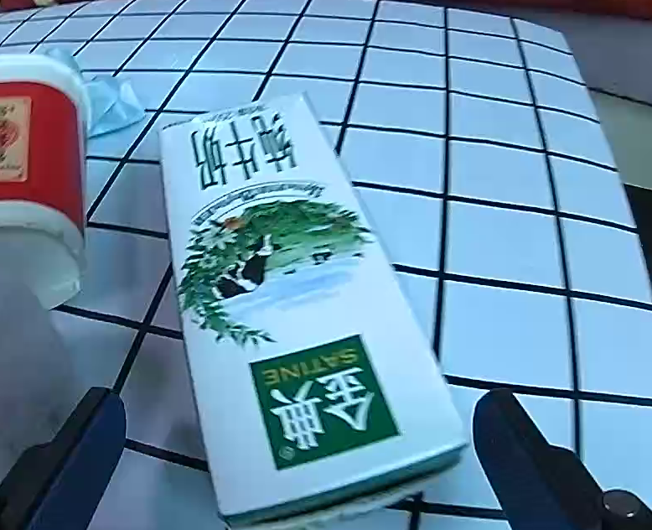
Weighing point (353, 470) against the milk carton at (307, 315) for camera distance, the nearer is point (353, 470).
Measured from the camera, the closer of point (189, 258) and point (608, 507) is point (608, 507).
The milk carton at (307, 315) and point (608, 507) sit about 7.6 cm from each other.
